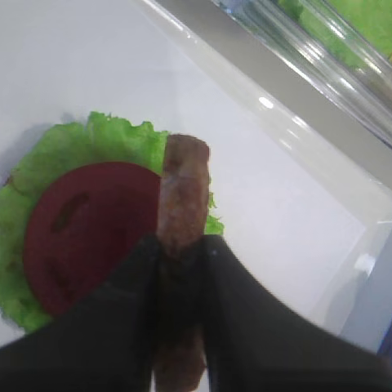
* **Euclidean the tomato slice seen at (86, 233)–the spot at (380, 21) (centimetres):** 20
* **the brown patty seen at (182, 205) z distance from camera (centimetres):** 11
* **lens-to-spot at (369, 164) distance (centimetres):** 27
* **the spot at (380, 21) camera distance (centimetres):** 23
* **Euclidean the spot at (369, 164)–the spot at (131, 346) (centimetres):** 24
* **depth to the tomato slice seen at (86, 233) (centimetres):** 18
